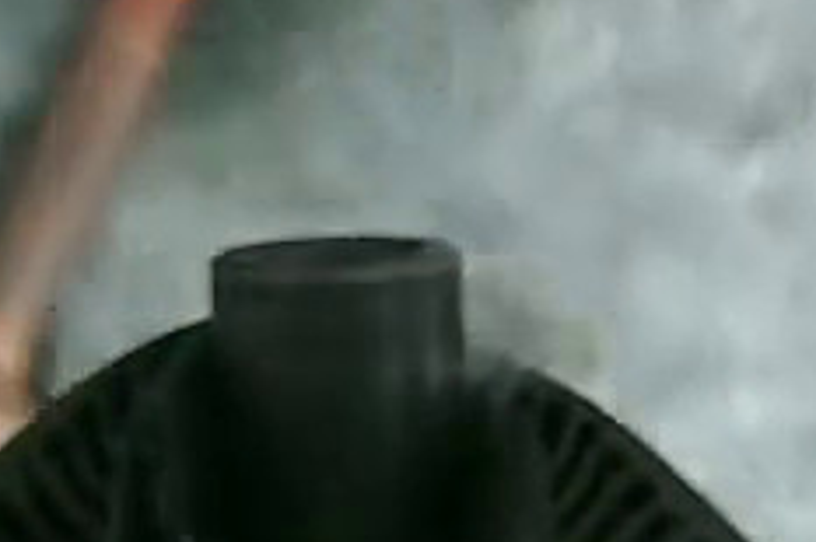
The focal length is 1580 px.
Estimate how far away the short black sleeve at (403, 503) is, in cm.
11.0
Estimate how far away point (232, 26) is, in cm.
17.3
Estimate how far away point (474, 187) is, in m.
0.176
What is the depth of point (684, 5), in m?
0.178
